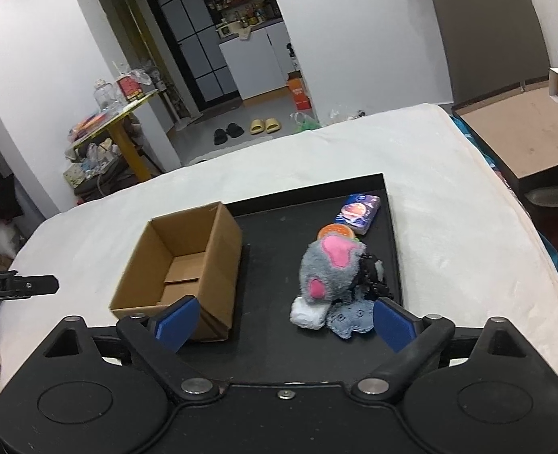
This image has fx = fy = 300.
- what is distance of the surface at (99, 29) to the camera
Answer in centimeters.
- around 129 centimeters
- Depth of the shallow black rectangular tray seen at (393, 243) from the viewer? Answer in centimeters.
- around 36 centimeters
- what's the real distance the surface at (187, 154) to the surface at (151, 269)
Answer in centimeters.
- around 197 centimeters
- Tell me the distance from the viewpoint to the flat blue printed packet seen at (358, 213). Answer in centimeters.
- around 41 centimeters
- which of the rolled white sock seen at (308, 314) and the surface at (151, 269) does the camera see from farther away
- the surface at (151, 269)
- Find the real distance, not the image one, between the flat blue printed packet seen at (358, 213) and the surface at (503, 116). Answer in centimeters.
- around 44 centimeters
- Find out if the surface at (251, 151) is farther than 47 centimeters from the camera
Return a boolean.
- true
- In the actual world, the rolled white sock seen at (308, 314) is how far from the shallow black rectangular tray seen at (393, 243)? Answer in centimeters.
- around 14 centimeters
